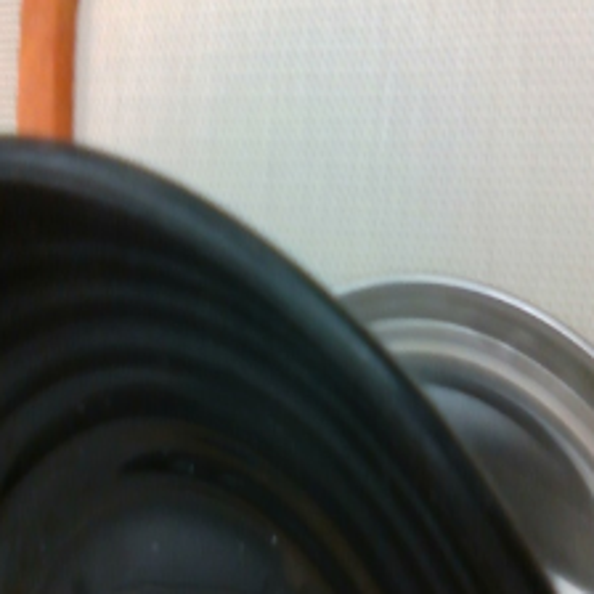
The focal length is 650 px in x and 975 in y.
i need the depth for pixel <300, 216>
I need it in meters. About 0.194 meters from the camera.
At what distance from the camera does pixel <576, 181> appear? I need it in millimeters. Approximately 172 millimeters.
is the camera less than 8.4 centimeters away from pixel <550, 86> no
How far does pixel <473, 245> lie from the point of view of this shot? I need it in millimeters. It's 179 millimeters away.
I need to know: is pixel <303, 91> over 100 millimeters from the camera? yes
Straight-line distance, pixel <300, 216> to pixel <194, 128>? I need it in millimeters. About 40 millimeters apart.
